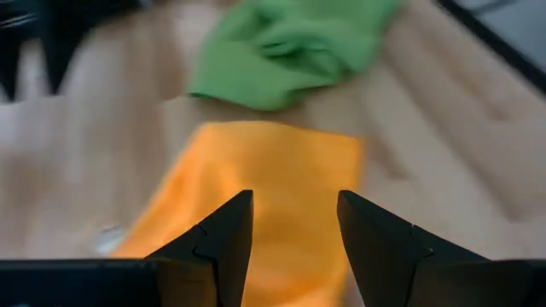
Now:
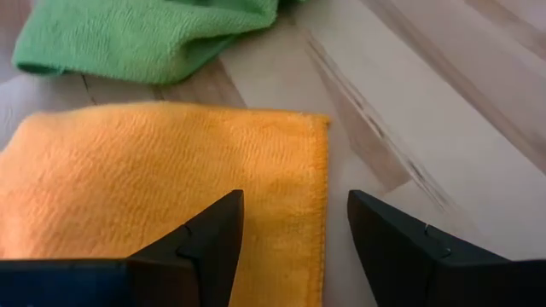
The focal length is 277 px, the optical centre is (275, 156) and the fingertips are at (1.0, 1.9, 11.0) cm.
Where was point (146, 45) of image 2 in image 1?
[264, 89]
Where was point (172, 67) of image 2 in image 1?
[278, 103]
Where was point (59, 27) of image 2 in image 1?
[216, 76]
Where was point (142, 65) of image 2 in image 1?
[261, 100]
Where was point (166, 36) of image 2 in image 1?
[276, 85]
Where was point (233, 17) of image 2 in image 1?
[313, 78]
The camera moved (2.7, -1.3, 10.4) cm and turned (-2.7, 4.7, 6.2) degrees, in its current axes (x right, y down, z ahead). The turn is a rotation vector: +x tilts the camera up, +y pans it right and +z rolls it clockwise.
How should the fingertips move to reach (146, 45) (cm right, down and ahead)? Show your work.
In image 1: (264, 89)
Lens distortion: small
Without the rotation = (264, 89) rotated by (2.7, -4.7, -6.2) degrees = (233, 77)
Parallax in x = 233 - 146 = 87 px
Pixels from centre = 233 - 275 = -42 px
Depth = (focal length * move right - pixels from centre * move ahead) / parallax = (277 * 2.7 - (-42) * 10.4) / 87 = (747.9 - (-436.8)) / 87 = 1184.7 / 87 = 13.6 cm
Right of the camera = (x - centre x) * depth / focal length = (146 - 275) * 13.6 / 277 = -6.3 cm
Down from the camera = (y - centre y) * depth / focal length = (45 - 156) * 13.6 / 277 = -5.4 cm
From the fingertips = (right, down, depth) - fingertips = (-6.3, -5.4, 13.6) - (1.0, 1.9, 11.0) = (-7.3, -7.3, 2.6) cm
Between the fingers? no
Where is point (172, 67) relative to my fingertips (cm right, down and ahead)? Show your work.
In image 1: (278, 103)
Lens distortion: small
Without the rotation = (278, 103) rotated by (2.7, -4.7, -6.2) degrees = (249, 90)
Parallax in x = 249 - 172 = 77 px
Pixels from centre = 249 - 275 = -26 px
Depth = (focal length * move right - pixels from centre * move ahead) / parallax = (277 * 2.7 - (-26) * 10.4) / 77 = (747.9 - (-270.4)) / 77 = 1018.3 / 77 = 13.2 cm
Right of the camera = (x - centre x) * depth / focal length = (172 - 275) * 13.2 / 277 = -4.9 cm
Down from the camera = (y - centre y) * depth / focal length = (67 - 156) * 13.2 / 277 = -4.2 cm
From the fingertips = (right, down, depth) - fingertips = (-4.9, -4.2, 13.2) - (1.0, 1.9, 11.0) = (-5.9, -6.1, 2.2) cm
Between the fingers? no
